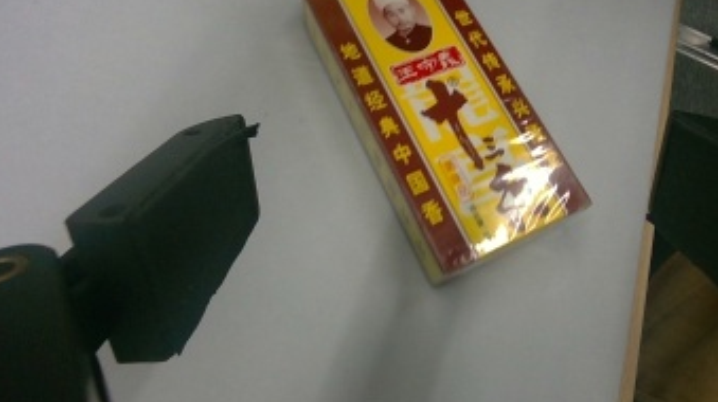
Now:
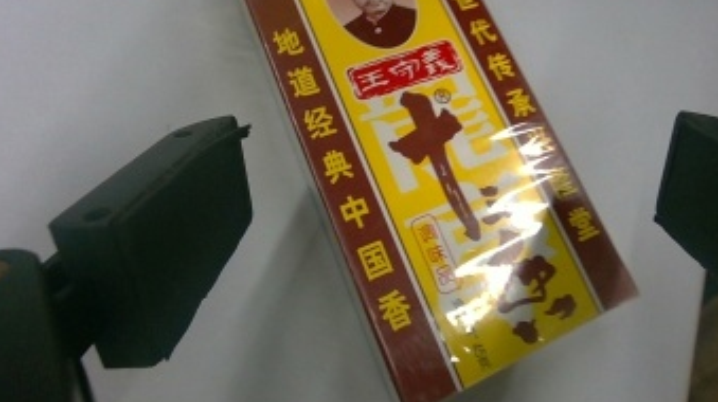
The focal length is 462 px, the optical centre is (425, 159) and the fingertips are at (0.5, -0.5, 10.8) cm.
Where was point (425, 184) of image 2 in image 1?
[446, 136]
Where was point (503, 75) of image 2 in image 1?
[492, 66]
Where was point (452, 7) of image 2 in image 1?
[455, 24]
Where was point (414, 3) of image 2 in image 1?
[429, 22]
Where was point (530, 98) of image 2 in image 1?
[511, 80]
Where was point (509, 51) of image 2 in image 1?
[496, 51]
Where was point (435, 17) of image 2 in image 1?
[444, 31]
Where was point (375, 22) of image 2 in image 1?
[405, 35]
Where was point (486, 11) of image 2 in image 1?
[478, 25]
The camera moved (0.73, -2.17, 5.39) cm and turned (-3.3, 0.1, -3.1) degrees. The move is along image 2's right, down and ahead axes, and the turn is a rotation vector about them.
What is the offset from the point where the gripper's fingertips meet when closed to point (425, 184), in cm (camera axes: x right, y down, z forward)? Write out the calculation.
Same point in image 1: (446, 136)
Lens distortion: small
Corrected for the turn = (446, 136) rotated by (3.3, -0.1, 3.1) degrees = (447, 110)
Disparity in y = 110 - 184 = -74 px
Pixels from centre = 110 - 159 = -49 px
Depth = (focal length * move down - pixels from centre * move ahead) / disparity = (462 * (-2.17) - (-49) * 5.39) / (-74) = (-1002.54 - (-264.11)) / (-74) = -738.43 / (-74) = 10.0 cm
Right of the camera = (x - centre x) * depth / focal length = (425 - 425) * 10.0 / 462 = 0.0 cm
Down from the camera = (y - centre y) * depth / focal length = (184 - 159) * 10.0 / 462 = 0.5 cm
Offset = (right, down, depth) - fingertips = (0.0, 0.5, 10.0) - (0.5, -0.5, 10.8) = (-0.5, 1.0, -0.8) cm
Would the fingertips close on that exact spot? yes
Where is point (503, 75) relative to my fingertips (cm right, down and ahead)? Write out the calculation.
Same point in image 1: (492, 66)
Lens distortion: small
Corrected for the turn = (492, 66) rotated by (3.3, -0.1, 3.1) degrees = (498, 42)
Disparity in y = 42 - 75 = -33 px
Pixels from centre = 42 - 159 = -117 px
Depth = (focal length * move down - pixels from centre * move ahead) / disparity = (462 * (-2.17) - (-117) * 5.39) / (-33) = (-1002.54 - (-630.63)) / (-33) = -371.91 / (-33) = 11.3 cm
Right of the camera = (x - centre x) * depth / focal length = (503 - 425) * 11.3 / 462 = 1.9 cm
Down from the camera = (y - centre y) * depth / focal length = (75 - 159) * 11.3 / 462 = -2.1 cm
Offset = (right, down, depth) - fingertips = (1.9, -2.1, 11.3) - (0.5, -0.5, 10.8) = (1.4, -1.6, 0.5) cm
Would the fingertips close on that exact spot? maybe
